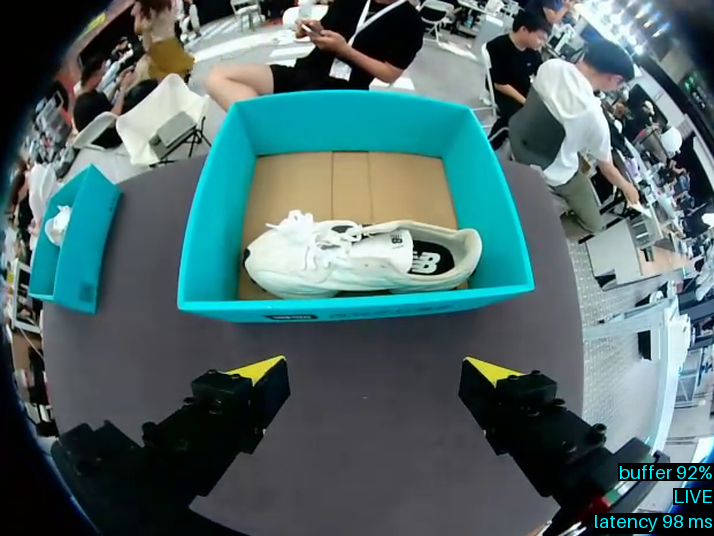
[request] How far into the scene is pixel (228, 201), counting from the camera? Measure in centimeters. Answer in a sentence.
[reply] I'd estimate 29.3 centimetres.
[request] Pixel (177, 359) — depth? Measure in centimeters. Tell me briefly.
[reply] 29.0 centimetres.
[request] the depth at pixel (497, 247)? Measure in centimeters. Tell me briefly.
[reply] About 28.0 centimetres.
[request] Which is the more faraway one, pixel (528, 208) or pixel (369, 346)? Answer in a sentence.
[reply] Pixel (528, 208) is further away.
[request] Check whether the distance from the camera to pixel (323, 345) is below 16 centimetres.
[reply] No
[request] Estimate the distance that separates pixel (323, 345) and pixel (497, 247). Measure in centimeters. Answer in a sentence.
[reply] I'd say 26.9 centimetres.
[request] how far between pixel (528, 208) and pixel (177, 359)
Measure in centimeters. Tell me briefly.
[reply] Straight line: 72.9 centimetres.
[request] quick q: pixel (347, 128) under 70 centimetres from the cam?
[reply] Yes
